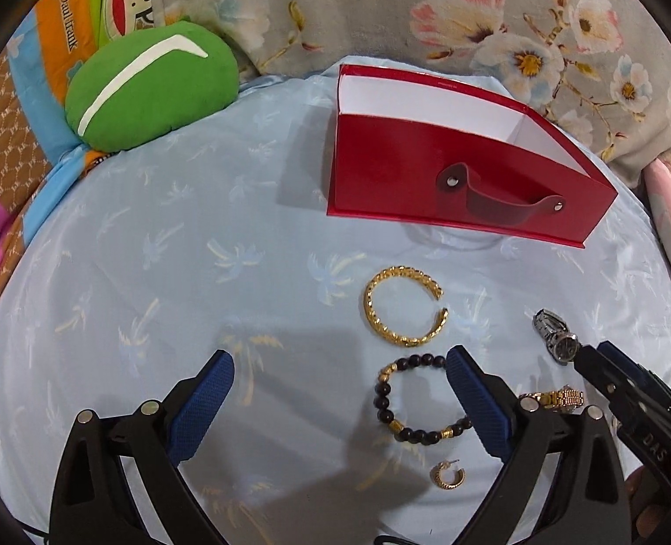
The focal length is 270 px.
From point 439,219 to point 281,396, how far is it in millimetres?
196

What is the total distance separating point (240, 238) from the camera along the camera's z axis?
209mm

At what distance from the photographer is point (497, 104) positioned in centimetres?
32.0

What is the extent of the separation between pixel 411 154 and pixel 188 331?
0.201 metres

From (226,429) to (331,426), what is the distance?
6.0 centimetres

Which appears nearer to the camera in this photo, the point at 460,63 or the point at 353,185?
the point at 353,185

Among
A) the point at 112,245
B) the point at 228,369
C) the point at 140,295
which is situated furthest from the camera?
the point at 112,245

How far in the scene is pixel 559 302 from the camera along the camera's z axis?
7.27 inches

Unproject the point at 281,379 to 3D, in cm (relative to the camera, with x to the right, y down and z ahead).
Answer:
(-3.1, 6.2, 14.5)

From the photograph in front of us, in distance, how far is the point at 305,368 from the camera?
15.0 cm

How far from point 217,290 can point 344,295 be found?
0.294 feet

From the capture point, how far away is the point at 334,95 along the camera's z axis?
397 mm

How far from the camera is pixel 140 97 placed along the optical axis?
0.941 ft

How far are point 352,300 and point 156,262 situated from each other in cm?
16.3

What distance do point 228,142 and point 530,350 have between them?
1.316 feet

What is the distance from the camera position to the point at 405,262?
203mm

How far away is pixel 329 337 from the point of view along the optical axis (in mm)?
163

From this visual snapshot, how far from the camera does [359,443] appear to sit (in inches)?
4.91

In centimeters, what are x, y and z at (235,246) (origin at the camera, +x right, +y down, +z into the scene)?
(-8.0, -2.1, 20.4)

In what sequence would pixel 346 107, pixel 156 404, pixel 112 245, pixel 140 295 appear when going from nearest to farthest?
pixel 156 404 → pixel 140 295 → pixel 112 245 → pixel 346 107

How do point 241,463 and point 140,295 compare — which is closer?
point 241,463

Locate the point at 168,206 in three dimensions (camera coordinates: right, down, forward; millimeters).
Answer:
(-171, -67, 233)

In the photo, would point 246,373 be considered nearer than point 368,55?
Yes
